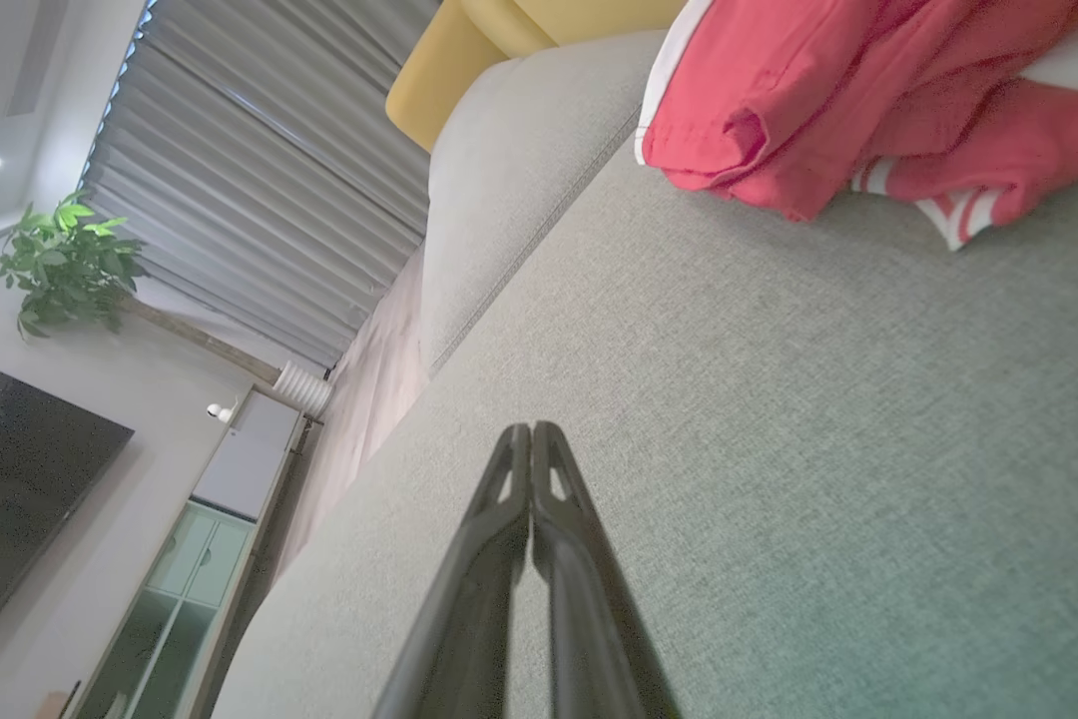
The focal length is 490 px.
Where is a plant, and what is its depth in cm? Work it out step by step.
Position in the image: (67, 266)
Endpoints: (64, 198), (71, 322)
Size in the image = sqrt((71 - 64)^2 + (322 - 198)^2) = 124 px
Physical size: about 73.8 cm
Depth = focal length * physical size / size in the image = 490 * 73.8 / 124 = 291.6 cm
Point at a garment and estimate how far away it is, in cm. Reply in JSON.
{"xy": [885, 91], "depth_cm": 12.7}
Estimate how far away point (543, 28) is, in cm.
132.4
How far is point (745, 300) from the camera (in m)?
0.20
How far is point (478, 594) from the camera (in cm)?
6.6
